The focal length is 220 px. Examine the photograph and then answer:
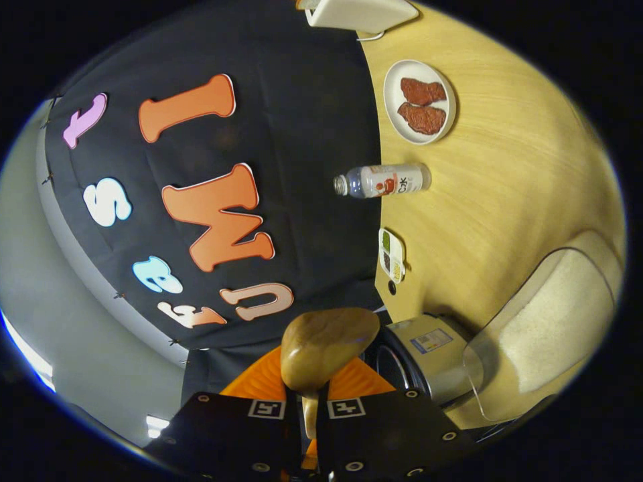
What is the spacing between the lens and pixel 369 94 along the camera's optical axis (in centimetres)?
46.8

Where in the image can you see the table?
(496,175)

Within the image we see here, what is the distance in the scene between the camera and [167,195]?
0.532 meters

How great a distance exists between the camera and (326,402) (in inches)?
2.61

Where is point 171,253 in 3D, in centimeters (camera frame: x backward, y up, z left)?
(-64.6, -4.9, 54.3)

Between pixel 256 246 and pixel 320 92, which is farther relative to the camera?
pixel 256 246

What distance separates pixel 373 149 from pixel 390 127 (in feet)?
0.447

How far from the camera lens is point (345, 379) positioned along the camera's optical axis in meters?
0.087

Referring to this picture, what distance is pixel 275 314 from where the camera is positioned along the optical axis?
95.0cm

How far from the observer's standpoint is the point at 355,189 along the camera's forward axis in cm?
37.1

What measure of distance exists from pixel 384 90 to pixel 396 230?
43.0 cm

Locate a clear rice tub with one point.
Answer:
[542, 328]

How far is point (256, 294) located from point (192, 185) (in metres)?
0.552

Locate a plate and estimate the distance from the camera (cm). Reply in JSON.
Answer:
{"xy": [420, 100], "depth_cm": 27.1}

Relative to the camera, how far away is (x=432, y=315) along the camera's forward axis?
34.9 cm

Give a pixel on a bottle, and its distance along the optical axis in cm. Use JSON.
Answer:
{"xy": [384, 181], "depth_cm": 35.7}

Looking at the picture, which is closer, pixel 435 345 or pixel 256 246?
pixel 435 345

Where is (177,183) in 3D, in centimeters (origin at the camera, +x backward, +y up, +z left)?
(-52.3, 20.2, 43.1)

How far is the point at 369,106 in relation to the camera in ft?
1.618

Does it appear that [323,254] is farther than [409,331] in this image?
Yes

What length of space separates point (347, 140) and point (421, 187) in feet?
0.973
